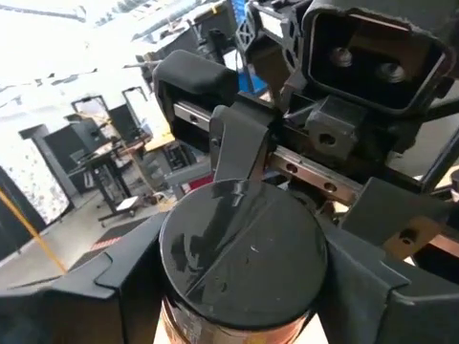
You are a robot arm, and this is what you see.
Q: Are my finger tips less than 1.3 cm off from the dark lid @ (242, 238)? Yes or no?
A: no
